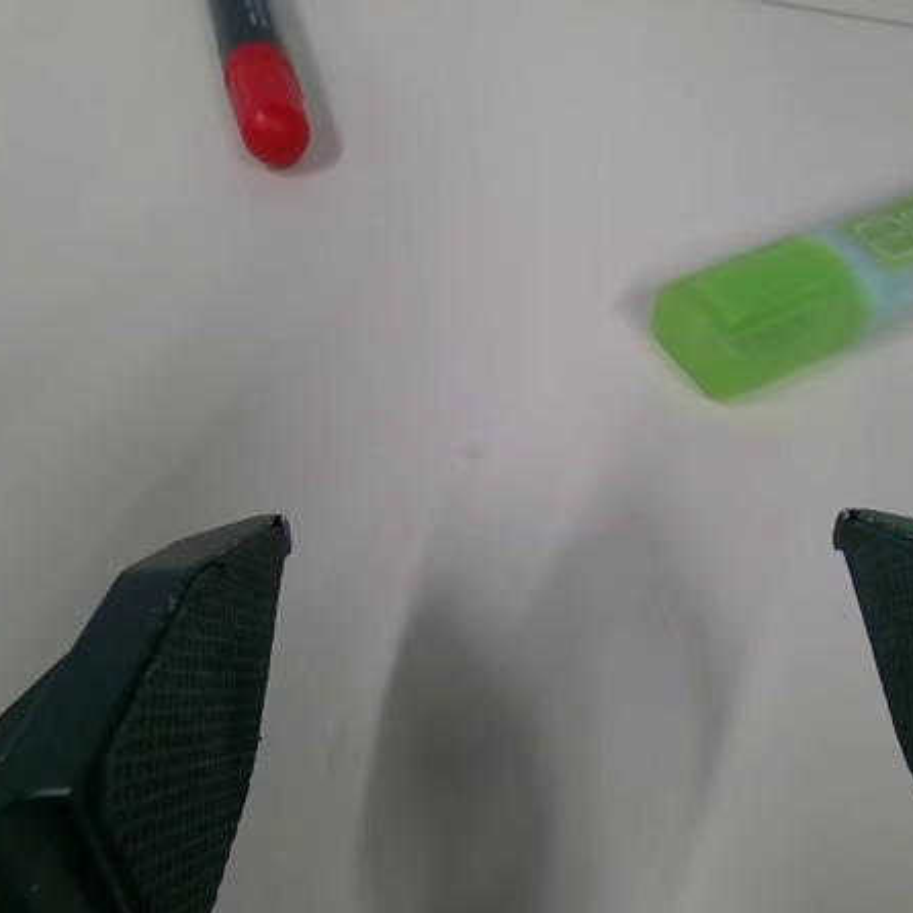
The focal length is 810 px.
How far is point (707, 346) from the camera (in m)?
0.170
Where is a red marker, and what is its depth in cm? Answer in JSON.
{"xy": [265, 93], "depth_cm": 20.0}
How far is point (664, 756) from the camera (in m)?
0.125
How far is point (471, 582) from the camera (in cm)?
14.1
